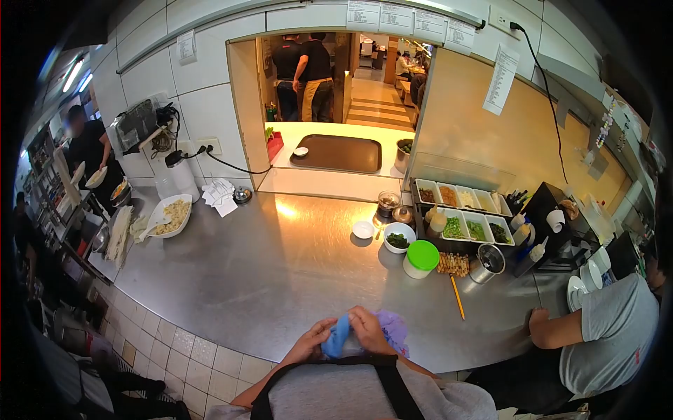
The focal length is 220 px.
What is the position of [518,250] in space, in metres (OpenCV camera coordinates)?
(0.672, 0.113, 0.616)

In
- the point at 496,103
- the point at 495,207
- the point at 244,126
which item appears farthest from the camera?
the point at 495,207

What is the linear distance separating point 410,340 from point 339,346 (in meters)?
0.234

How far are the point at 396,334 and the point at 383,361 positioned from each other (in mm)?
216

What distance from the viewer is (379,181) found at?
92.0cm

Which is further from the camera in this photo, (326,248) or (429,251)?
(326,248)

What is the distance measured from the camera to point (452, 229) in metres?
0.690

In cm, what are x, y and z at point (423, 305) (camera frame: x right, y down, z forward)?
(23.1, 24.5, 55.9)

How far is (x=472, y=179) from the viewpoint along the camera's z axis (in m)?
0.779

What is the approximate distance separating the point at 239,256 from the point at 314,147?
71.0 centimetres

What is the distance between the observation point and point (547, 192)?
22.09 inches

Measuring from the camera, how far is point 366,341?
14.89 inches

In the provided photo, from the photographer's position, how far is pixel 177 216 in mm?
679

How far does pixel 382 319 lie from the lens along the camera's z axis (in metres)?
0.512

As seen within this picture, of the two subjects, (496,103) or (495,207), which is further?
(495,207)

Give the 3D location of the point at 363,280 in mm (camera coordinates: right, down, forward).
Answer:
(58, 175, 617)

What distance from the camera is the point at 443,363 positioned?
43.9cm

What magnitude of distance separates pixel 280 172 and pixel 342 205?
34.7 cm

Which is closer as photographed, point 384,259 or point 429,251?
point 429,251

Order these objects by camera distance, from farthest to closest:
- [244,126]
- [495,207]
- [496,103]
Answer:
[495,207], [244,126], [496,103]

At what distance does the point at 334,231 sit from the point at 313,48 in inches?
82.11

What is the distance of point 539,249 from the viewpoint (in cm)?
51.1

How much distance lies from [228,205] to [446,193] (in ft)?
2.830
